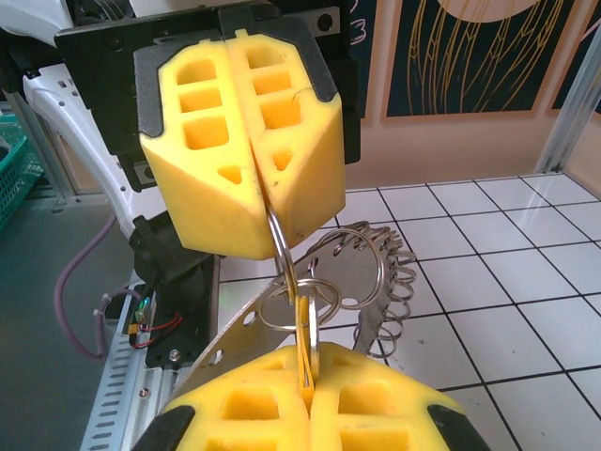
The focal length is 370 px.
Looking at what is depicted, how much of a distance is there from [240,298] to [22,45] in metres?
0.370

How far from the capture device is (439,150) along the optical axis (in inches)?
30.59

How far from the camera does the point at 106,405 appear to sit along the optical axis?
397 mm

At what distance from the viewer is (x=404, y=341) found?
45.7 centimetres

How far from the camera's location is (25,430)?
0.377m

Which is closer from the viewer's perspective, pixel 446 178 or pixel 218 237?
pixel 218 237

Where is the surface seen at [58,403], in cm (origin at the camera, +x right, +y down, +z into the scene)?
(-26.2, 18.9, 39.8)

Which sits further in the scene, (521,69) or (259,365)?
(521,69)

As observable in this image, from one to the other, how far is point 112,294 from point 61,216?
250mm

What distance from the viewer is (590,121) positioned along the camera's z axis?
2.433ft

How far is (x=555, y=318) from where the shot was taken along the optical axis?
480mm

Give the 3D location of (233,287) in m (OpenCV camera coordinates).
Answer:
(-0.095, 0.083, 0.526)

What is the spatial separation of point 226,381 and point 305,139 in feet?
0.179

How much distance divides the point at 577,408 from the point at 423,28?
1.934 ft

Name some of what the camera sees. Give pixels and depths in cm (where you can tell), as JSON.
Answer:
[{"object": "keys", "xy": [302, 340], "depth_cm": 7.5}, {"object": "keyring", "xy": [362, 256]}]

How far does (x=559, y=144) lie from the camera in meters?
0.792

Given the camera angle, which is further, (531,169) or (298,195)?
(531,169)

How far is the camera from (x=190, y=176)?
8.2cm
